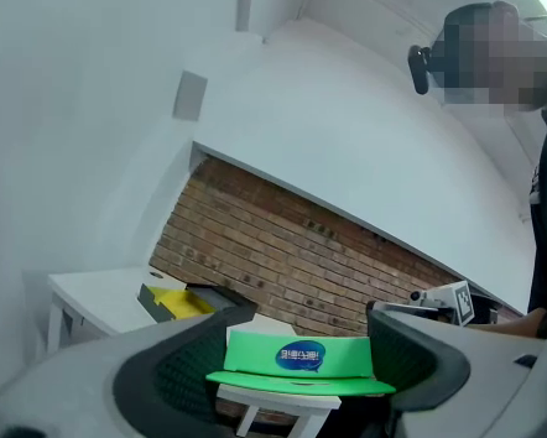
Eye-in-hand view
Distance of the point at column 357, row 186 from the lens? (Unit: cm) 99 cm from the camera.
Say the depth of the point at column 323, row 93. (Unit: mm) Looks like 1089 mm.
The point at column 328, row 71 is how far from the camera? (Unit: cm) Roughly 115 cm.
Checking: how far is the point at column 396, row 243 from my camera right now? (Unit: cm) The point at column 396, row 243 sits about 103 cm away.
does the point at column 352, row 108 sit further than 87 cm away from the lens yes
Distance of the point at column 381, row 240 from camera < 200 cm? yes
